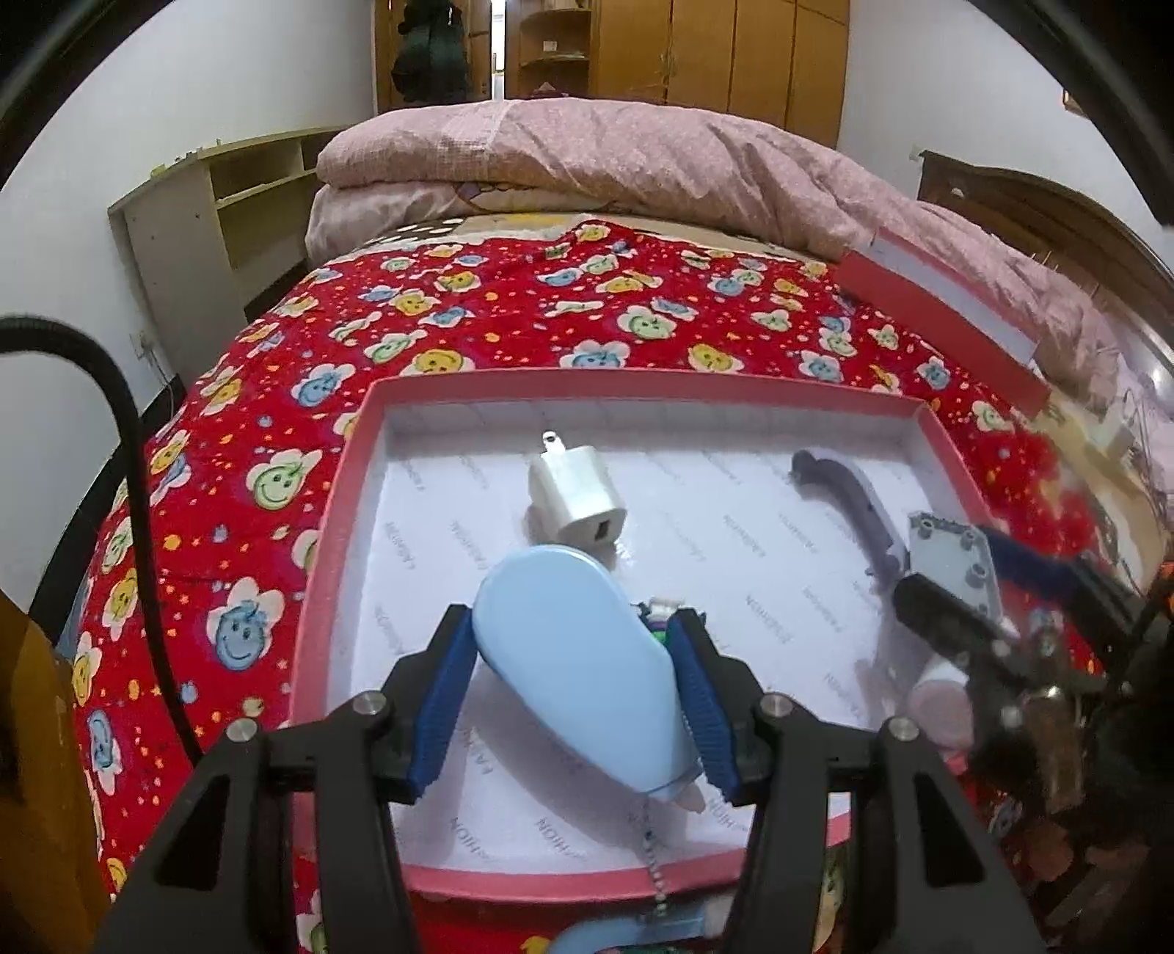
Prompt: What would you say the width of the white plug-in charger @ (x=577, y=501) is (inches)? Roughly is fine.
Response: About 1 in.

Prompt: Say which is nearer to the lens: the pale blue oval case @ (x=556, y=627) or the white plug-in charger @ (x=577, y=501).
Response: The pale blue oval case.

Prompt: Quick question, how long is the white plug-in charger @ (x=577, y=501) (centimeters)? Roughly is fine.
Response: About 5 cm.

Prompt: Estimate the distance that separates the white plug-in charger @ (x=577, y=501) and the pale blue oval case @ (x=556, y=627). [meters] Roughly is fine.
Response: About 0.05 m.

